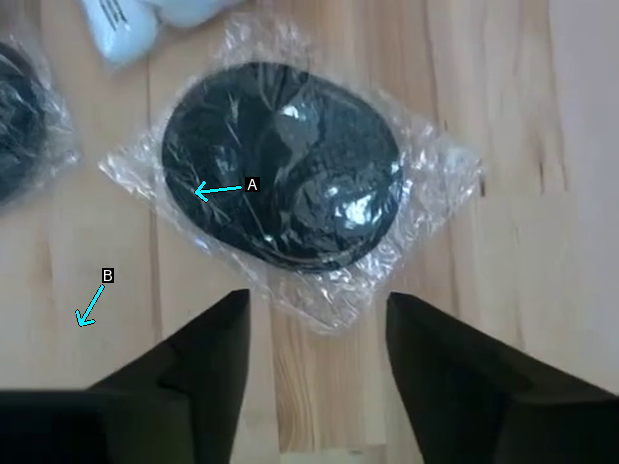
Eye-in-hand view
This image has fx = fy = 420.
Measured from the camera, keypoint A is 162 mm away.
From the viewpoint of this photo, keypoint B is 162 mm away.
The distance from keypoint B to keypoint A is 72 mm.
